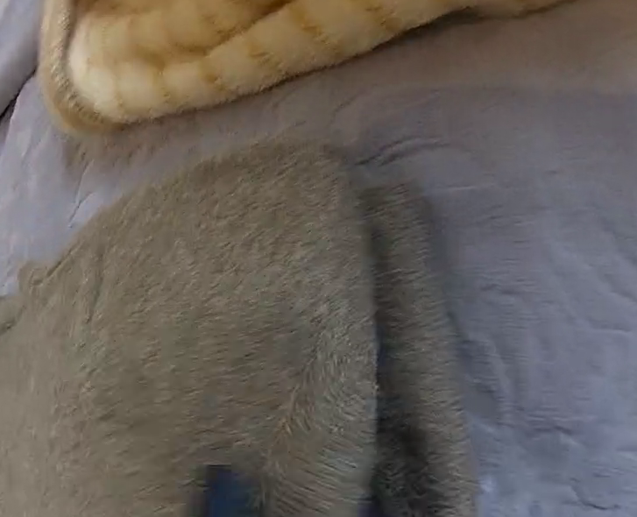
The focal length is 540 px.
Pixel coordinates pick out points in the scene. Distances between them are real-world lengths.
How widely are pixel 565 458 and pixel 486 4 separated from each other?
11.3 centimetres

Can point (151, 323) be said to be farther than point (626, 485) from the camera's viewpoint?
Yes

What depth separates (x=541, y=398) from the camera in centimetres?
10.6

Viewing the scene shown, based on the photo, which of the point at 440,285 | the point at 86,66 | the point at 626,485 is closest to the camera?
the point at 626,485

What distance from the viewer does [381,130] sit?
15.4 centimetres

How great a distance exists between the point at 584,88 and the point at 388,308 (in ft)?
0.25

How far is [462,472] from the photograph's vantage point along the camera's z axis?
10.4 centimetres

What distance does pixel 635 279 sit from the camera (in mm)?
100

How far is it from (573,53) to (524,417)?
0.09m

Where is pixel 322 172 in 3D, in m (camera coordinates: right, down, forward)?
(0.001, -0.022, 0.137)

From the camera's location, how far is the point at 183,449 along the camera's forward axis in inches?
5.25

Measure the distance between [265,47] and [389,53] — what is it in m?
0.04

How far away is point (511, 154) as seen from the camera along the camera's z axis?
12.8 centimetres

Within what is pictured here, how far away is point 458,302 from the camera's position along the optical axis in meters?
0.12

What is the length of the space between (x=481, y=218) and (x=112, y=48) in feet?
0.47

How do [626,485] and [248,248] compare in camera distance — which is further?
[248,248]

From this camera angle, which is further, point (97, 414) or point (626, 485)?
point (97, 414)

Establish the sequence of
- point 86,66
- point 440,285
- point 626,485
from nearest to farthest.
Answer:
point 626,485 → point 440,285 → point 86,66

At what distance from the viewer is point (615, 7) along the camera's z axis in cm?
11.7

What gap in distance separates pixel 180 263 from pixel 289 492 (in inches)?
2.82

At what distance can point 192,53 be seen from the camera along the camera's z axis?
0.554 feet

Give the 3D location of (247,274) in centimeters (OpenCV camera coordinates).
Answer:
(-1.8, 0.4, 13.5)

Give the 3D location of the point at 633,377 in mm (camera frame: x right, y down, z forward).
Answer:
(64, 21, 94)
